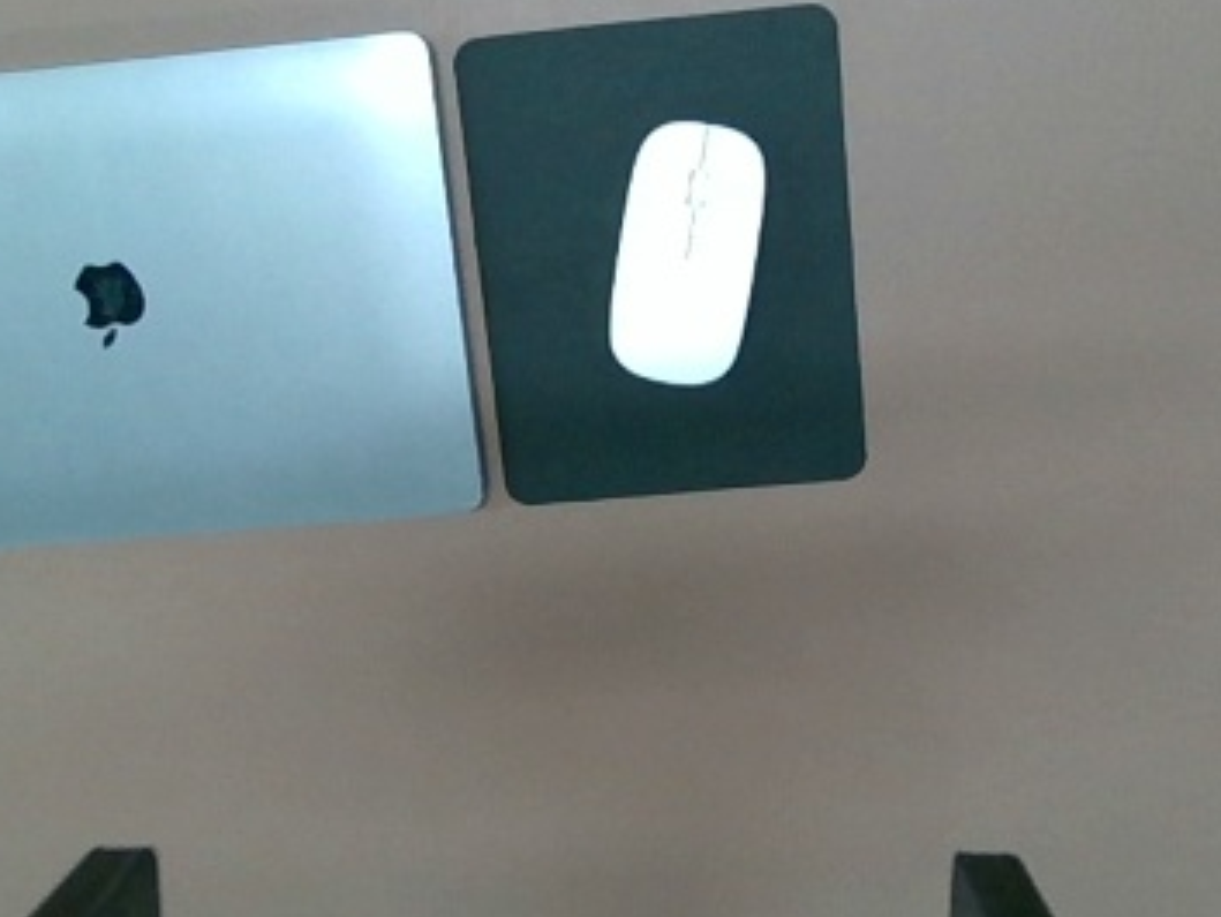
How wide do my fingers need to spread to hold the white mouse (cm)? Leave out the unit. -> 6.0
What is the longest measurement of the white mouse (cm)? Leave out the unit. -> 11.1
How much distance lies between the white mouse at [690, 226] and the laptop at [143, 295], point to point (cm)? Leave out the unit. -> 24.4
